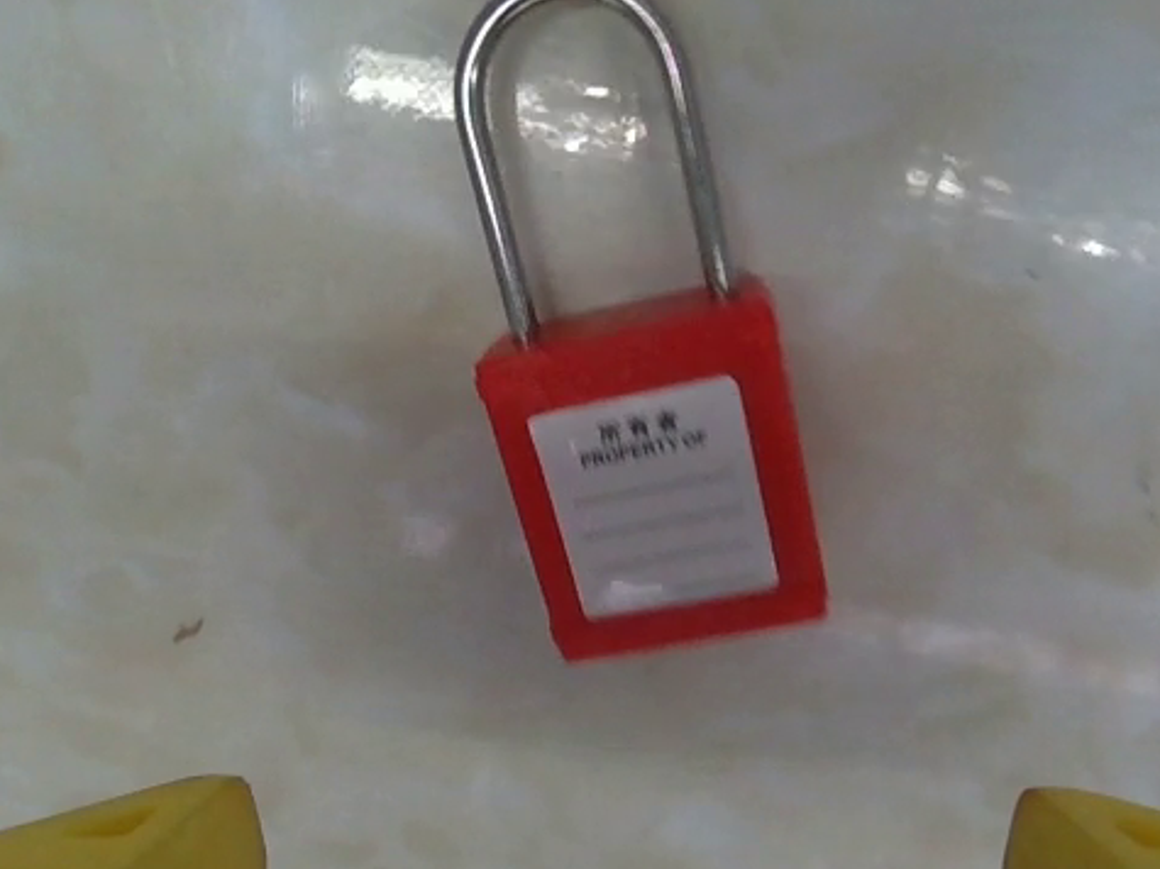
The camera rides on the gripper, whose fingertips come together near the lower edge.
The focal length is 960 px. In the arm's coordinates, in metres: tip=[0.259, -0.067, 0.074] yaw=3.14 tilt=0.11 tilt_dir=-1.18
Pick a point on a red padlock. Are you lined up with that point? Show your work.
Red padlock: pixel (655, 474)
Spot straight below the gripper: (647, 628)
Gap right in the picture: about 0.001 m
Gap up in the picture: about 0.023 m
Picture right, in the arm's axes = (cos(yaw), sin(yaw)) = (cos(3.14), sin(3.14)) = (-1.000, 0.002)
Picture up, in the arm's axes = (-sin(yaw), cos(yaw)) = (-0.002, -1.000)
Move = gap right * picture right + gap up * picture up = 0.001 * (-1.000, 0.002) + 0.023 * (-0.002, -1.000) = (-0.001, -0.023) m
Target = tip + move = (0.259, -0.067) + (-0.001, -0.023) = (0.258, -0.090) m
Length of the move = sqrt((-0.001)^2 + (-0.023)^2) = 0.023 m
Lined up (within 0.02 m)? 0.023 >= 0.02, so no
